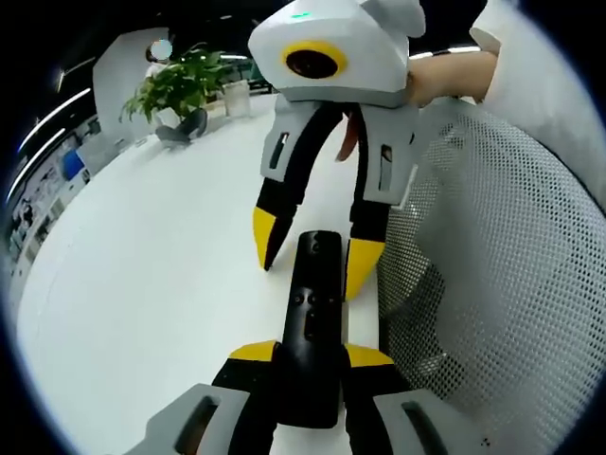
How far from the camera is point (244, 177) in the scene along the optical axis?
0.296 m

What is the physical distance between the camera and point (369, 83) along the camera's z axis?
67 mm

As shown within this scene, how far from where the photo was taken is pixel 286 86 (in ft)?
0.282

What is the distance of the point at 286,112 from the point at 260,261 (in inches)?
4.93

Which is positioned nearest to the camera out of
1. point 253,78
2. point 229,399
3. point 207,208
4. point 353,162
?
point 229,399

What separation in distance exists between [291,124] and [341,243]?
118 millimetres

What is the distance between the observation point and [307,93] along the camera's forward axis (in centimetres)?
9.3

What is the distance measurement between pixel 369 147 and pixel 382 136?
10 mm

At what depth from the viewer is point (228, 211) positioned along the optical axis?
0.794 ft

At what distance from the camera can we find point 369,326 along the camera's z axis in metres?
0.150

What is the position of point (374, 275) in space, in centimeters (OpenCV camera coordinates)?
(5.8, 3.2, 18.1)

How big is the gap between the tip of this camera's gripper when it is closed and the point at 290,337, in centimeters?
1.8

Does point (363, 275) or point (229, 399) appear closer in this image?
point (229, 399)

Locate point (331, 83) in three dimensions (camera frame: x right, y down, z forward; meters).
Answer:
(0.009, -0.076, 0.074)

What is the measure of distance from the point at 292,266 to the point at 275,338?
7.1 centimetres

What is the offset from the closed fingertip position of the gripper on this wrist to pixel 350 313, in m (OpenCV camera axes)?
(0.034, 0.009, 0.034)

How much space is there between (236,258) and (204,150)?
0.352 meters

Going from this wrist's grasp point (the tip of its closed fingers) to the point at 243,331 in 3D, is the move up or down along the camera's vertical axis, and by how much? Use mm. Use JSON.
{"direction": "down", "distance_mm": 24}

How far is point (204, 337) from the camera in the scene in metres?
0.140

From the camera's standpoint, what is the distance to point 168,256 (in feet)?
0.635

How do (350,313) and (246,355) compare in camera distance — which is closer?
(246,355)

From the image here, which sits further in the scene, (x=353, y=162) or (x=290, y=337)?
(x=353, y=162)

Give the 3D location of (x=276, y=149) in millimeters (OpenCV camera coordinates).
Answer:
(-27, -66, 132)

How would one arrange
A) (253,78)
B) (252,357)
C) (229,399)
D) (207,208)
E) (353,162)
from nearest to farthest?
(229,399) < (252,357) < (207,208) < (353,162) < (253,78)

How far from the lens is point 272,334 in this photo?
14.7 cm

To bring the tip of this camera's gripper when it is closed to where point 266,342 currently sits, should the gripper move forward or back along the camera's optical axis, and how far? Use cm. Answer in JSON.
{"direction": "back", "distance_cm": 2.4}

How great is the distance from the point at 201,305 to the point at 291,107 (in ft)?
0.594
